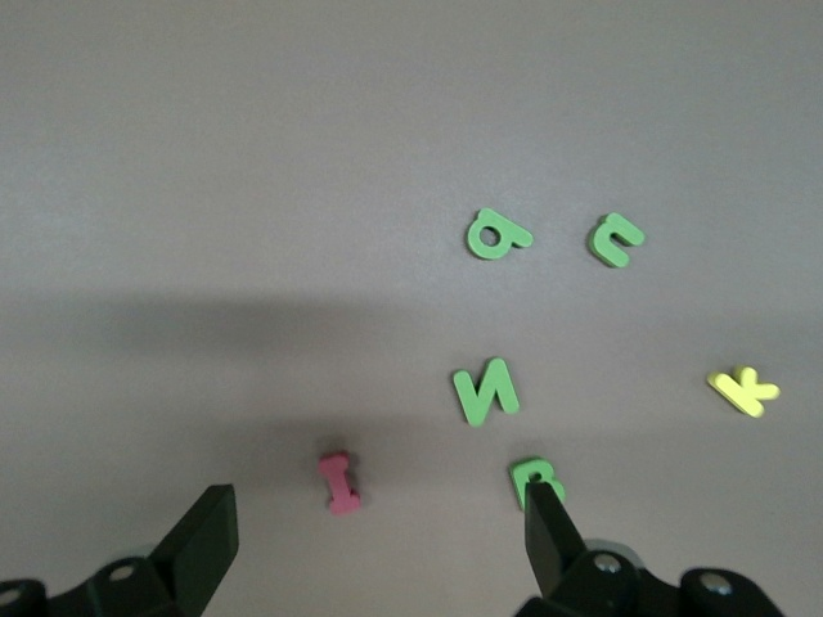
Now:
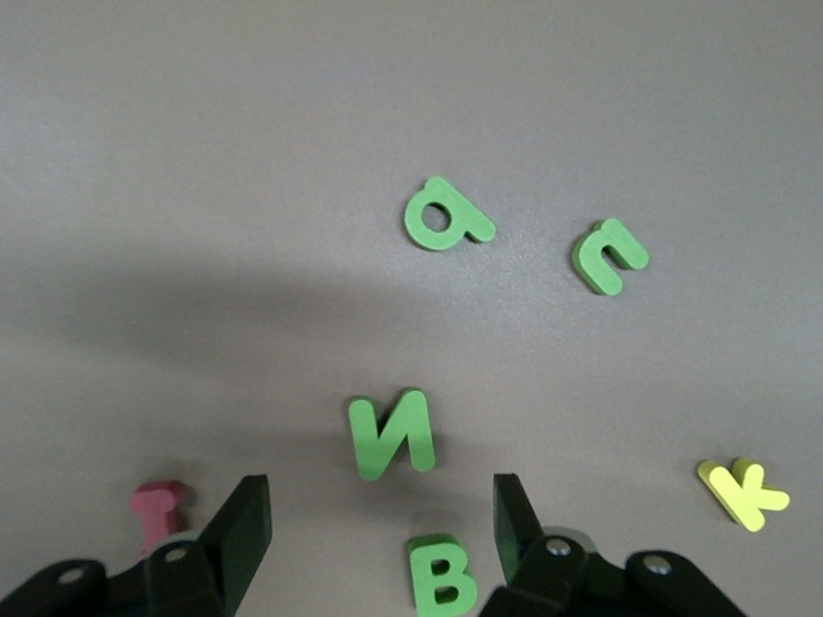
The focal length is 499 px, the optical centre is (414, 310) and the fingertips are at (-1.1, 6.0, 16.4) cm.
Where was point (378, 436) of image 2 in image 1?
[477, 395]
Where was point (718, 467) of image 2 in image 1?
[721, 374]
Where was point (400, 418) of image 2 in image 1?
[489, 380]
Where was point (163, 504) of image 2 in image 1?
[341, 466]
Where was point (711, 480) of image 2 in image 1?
[718, 384]
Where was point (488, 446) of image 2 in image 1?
[554, 389]
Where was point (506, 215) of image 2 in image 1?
[536, 224]
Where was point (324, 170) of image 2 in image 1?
[405, 217]
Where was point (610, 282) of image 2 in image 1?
[619, 257]
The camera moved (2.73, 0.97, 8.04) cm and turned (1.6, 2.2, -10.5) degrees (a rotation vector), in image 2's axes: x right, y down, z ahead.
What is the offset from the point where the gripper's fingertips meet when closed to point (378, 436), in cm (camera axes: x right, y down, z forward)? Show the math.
Match in image 1: (477, 395)
Lens distortion: small
Corrected for the turn = (477, 395) rotated by (-1.6, -2.2, 10.5) degrees = (440, 417)
Disparity in x = 440 - 378 = 62 px
Pixels from centre = 440 - 414 = 26 px
Depth = (focal length * move right - pixels from centre * move ahead) / disparity = (499 * 2.73 - 26 * 8.04) / 62 = (1362.27 - 209.04) / 62 = 1153.23 / 62 = 18.6 cm
Right of the camera = (x - centre x) * depth / focal length = (378 - 414) * 18.6 / 499 = -1.3 cm
Down from the camera = (y - centre y) * depth / focal length = (436 - 310) * 18.6 / 499 = 4.7 cm
Offset = (right, down, depth) - fingertips = (-1.3, 4.7, 18.6) - (-1.1, 6.0, 16.4) = (-0.2, -1.3, 2.2) cm
If I closed now, would that point be between the fingertips? no
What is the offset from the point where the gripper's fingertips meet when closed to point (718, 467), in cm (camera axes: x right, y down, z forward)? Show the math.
Match in image 1: (721, 374)
Lens distortion: small
Corrected for the turn = (721, 374) rotated by (-1.6, -2.2, 10.5) degrees = (679, 439)
Disparity in x = 679 - 718 = -39 px
Pixels from centre = 679 - 414 = 265 px
Depth = (focal length * move right - pixels from centre * move ahead) / disparity = (499 * 2.73 - 265 * 8.04) / (-39) = (1362.27 - 2130.6) / (-39) = -768.33 / (-39) = 19.7 cm
Right of the camera = (x - centre x) * depth / focal length = (718 - 414) * 19.7 / 499 = 12.0 cm
Down from the camera = (y - centre y) * depth / focal length = (467 - 310) * 19.7 / 499 = 6.2 cm
Offset = (right, down, depth) - fingertips = (12.0, 6.2, 19.7) - (-1.1, 6.0, 16.4) = (13.1, 0.2, 3.3) cm
If I closed now, would that point be between the fingertips? no
